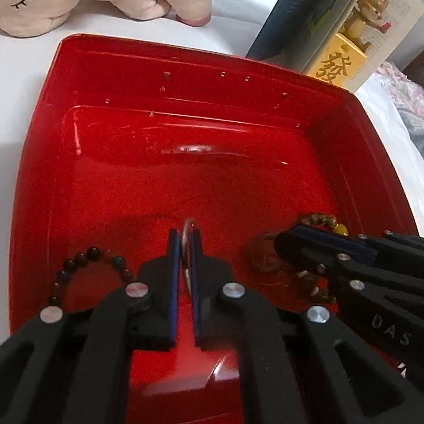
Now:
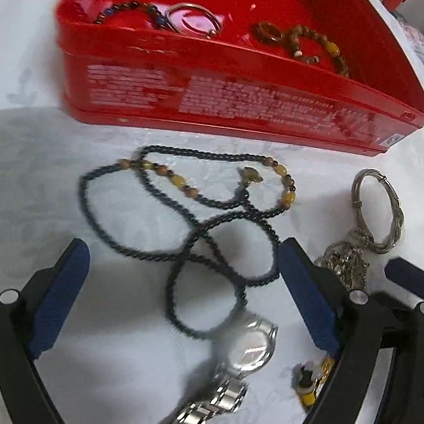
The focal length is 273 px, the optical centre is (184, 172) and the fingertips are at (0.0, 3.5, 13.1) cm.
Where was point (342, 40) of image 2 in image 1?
[349, 197]
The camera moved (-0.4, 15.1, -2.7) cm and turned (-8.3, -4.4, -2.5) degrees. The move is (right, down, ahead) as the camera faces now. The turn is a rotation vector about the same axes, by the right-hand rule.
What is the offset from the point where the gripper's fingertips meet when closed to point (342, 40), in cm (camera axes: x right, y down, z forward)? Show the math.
Match in image 1: (349, 197)
Lens distortion: too large to triangulate
Depth: about 22.8 cm
Right of the camera: about 16.7 cm
Down from the camera: about -14.0 cm
Offset = (right, down, depth) - fingertips = (16.7, -14.0, 22.8) - (0.0, 3.5, 13.1) = (16.7, -17.5, 9.7) cm
Would closing now pinch that exact spot? no
